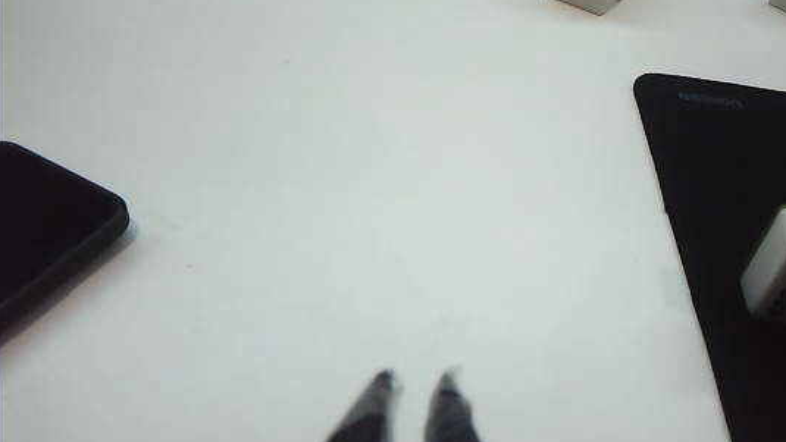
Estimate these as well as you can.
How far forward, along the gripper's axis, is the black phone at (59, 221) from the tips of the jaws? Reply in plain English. Along the gripper's pointing direction, the black phone at (59, 221) lies ahead of the fingertips by 5.4 in.
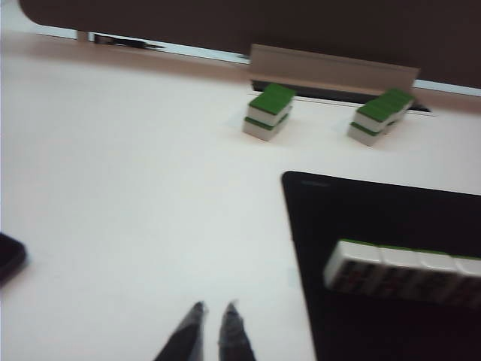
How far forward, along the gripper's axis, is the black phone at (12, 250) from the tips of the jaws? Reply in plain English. Along the gripper's pointing direction, the black phone at (12, 250) lies ahead of the fingertips by 5.4 in.
